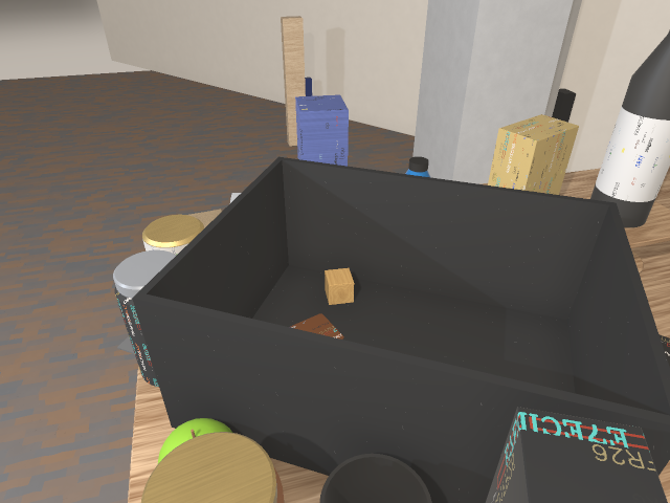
1. What is the distance between the camera and pixel 83,475? Tell me briefly.
Somewhere near 1.239 m.
2. Depth to pixel 562,311, please. Tell me briefly.
0.614 m, roughly.
3. i need the depth for the cube at 339,286
Answer in a sentence.
It's about 0.627 m away.
4. distance from camera to pixel 579,388? Answer in a sentence.
It's 0.510 m away.
5. How far would I have to move to get from the cube at 339,286 to pixel 572,230 in a straight line? Tell me briefly.
Around 0.284 m, point to point.
